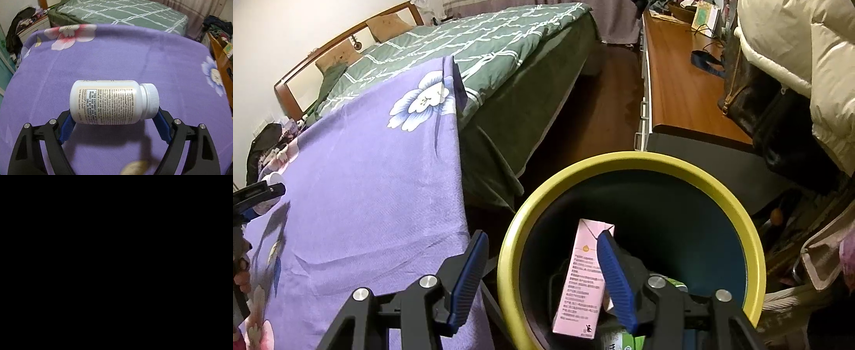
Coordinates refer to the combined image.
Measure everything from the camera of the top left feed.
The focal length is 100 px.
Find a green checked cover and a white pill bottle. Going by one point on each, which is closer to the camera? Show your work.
Green checked cover: at (120, 9), depth ≈ 91.3 cm
White pill bottle: at (112, 101), depth ≈ 7.9 cm
Compare the depths: 7.9 < 91.3
Closer to the camera: white pill bottle
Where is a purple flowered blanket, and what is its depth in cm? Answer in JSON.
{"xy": [98, 59], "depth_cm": 18.6}
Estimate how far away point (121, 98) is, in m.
0.08
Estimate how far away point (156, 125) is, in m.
0.09
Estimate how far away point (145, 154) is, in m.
0.09
